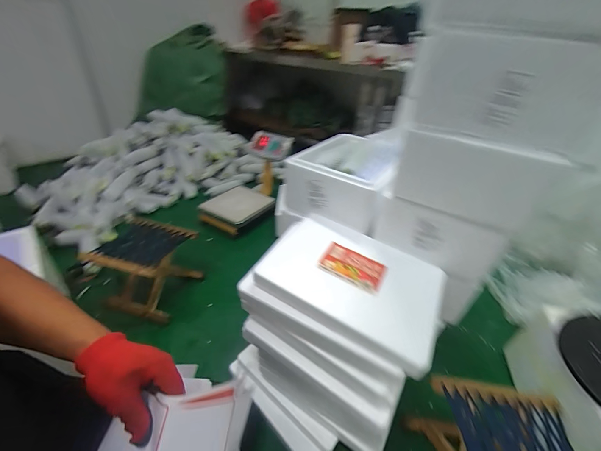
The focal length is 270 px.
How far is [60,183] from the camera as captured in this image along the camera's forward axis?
59.96 inches

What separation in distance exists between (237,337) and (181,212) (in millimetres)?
802

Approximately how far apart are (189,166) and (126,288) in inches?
36.27

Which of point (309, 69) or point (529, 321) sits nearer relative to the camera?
point (529, 321)

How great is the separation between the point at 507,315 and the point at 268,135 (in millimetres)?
1411

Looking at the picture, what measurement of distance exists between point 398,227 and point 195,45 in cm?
220.9

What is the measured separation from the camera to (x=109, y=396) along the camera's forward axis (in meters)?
0.307

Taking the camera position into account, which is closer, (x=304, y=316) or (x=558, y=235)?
(x=304, y=316)

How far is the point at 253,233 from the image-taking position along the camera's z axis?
1355 millimetres

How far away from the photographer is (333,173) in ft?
2.188

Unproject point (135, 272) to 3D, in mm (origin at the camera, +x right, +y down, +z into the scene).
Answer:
(-509, 146, 832)

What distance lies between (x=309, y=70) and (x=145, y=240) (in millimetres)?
1838

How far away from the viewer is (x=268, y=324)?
0.593 m

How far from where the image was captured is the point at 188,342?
0.899 meters

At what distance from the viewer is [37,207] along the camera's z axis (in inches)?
55.42

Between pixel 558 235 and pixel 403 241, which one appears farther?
pixel 558 235

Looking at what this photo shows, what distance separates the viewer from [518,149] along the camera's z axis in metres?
0.456

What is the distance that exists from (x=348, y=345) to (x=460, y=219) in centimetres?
33.7

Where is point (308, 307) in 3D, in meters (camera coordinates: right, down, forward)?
(0.015, 0.153, 0.503)

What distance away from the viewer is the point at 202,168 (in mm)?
1754

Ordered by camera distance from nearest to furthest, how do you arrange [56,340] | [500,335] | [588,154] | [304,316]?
[56,340] → [304,316] → [500,335] → [588,154]

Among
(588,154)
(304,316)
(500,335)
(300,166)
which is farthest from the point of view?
(588,154)

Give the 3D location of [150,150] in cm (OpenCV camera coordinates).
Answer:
(-91.8, -45.7, 164.8)
